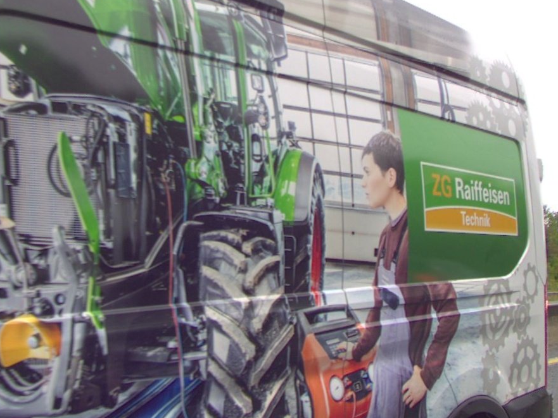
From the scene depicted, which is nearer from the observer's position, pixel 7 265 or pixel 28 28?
pixel 7 265

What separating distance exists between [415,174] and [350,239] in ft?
1.86

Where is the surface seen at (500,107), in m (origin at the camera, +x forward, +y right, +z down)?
(3.45, 1.12, -0.50)

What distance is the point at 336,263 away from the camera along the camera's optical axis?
2389 millimetres

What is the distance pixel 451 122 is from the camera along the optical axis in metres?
3.07

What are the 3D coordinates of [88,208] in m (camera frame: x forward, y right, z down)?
(1.69, -0.52, 0.00)

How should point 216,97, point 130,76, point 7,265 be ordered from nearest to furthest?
point 7,265 → point 130,76 → point 216,97

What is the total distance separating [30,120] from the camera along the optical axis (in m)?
1.40

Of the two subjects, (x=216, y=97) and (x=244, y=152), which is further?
(x=216, y=97)

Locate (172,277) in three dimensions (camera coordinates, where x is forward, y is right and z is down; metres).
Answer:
(1.76, -0.30, 0.19)

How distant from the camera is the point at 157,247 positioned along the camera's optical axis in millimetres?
1614

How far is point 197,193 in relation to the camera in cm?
180

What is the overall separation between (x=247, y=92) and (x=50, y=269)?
31.5 inches

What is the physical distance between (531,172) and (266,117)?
2127 millimetres

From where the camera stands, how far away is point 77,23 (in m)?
1.55

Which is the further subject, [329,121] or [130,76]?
[329,121]

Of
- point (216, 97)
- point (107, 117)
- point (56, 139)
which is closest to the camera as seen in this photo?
point (56, 139)

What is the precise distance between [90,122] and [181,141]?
0.40m

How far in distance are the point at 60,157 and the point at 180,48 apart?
16.7 inches

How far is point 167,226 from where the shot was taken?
5.32ft

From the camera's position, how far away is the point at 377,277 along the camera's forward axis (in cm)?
256

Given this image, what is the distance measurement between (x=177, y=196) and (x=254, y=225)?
0.26 metres

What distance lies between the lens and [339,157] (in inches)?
89.3
